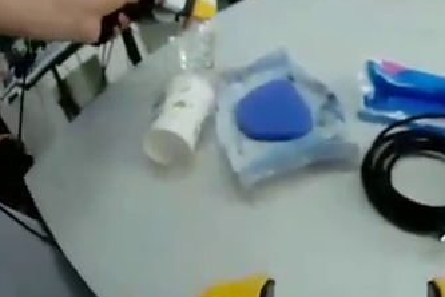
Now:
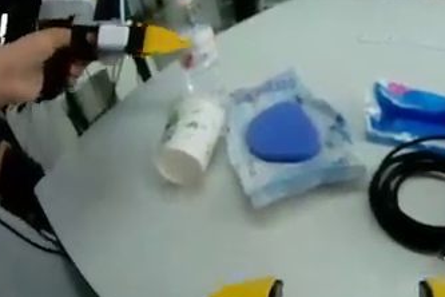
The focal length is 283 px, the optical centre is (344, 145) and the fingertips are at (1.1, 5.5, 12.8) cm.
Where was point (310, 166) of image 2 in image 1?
[301, 144]
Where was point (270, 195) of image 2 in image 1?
[259, 174]
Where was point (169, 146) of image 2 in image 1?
[156, 126]
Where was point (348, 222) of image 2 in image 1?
[339, 201]
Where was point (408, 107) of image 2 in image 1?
[402, 86]
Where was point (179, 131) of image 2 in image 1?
[167, 111]
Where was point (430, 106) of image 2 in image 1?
[425, 85]
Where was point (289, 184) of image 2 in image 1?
[279, 163]
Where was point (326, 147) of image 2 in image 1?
[318, 126]
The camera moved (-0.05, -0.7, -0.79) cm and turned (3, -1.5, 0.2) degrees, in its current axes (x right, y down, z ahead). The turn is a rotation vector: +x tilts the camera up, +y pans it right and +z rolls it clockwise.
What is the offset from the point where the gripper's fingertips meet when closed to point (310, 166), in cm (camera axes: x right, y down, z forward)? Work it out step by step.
Same point in image 1: (301, 144)
Lens distortion: small
With the camera's turn undone = (301, 144) rotated by (-3, 1.5, -0.2) degrees = (309, 159)
Parallax in y = 159 − 166 = -7 px, too small to triangulate
Estimated depth ≈ 26.6 cm
Right of the camera = (x − centre x) × depth ÷ focal length = (310 − 344) × 26.6 ÷ 283 = -3.2 cm
Down from the camera = (y − centre y) × depth ÷ focal length = (166 − 145) × 26.6 ÷ 283 = 2.0 cm
Offset = (right, down, depth) − fingertips = (-3.2, 2.0, 26.6) − (1.1, 5.5, 12.8) = (-4.3, -3.5, 13.8) cm
Would the fingertips close on that exact spot? no
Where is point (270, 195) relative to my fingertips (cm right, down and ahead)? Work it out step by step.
Same point in image 1: (259, 174)
Lens distortion: small
With the camera's turn undone = (259, 174) rotated by (-3, 1.5, -0.2) degrees = (267, 189)
Parallax in y = 189 − 195 = -6 px, too small to triangulate
Estimated depth ≈ 22.3 cm
Right of the camera ≈ -6.0 cm
Down from the camera ≈ 4.1 cm
Offset = (right, down, depth) − fingertips = (-6.0, 4.1, 22.3) − (1.1, 5.5, 12.8) = (-7.1, -1.4, 9.5) cm
Would the fingertips close on that exact spot? no
